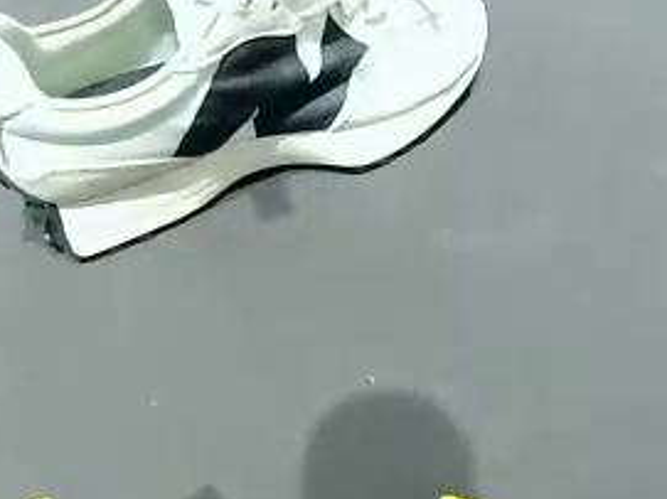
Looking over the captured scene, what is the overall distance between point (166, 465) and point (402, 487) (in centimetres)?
10.3

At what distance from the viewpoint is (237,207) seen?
0.880 ft

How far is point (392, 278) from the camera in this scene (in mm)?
252

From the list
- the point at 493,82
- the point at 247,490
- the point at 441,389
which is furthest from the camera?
the point at 493,82

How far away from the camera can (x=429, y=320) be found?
24.2 cm

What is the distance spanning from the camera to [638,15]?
0.401 m

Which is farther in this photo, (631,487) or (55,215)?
(55,215)

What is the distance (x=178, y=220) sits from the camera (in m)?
0.258

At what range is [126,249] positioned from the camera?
0.832 ft

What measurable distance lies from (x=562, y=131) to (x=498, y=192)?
7.8 cm

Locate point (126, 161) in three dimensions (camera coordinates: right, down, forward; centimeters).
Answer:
(-9.2, -4.2, 22.2)

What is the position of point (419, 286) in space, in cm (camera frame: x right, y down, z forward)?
(4.2, 1.7, 25.1)

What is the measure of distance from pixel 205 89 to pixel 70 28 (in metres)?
0.081

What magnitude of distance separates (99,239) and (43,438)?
10.3cm

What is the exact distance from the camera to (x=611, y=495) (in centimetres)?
20.4

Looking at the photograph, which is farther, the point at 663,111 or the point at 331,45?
the point at 663,111

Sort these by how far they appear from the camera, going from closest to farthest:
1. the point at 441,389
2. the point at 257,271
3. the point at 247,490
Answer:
the point at 247,490 → the point at 441,389 → the point at 257,271

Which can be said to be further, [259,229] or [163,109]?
[259,229]

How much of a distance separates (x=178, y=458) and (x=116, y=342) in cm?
6.4

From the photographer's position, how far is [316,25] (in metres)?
0.229

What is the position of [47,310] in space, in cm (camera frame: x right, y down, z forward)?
(-14.4, 2.8, 23.5)

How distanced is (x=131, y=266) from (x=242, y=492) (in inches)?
4.91

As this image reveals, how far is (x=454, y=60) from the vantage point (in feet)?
0.900
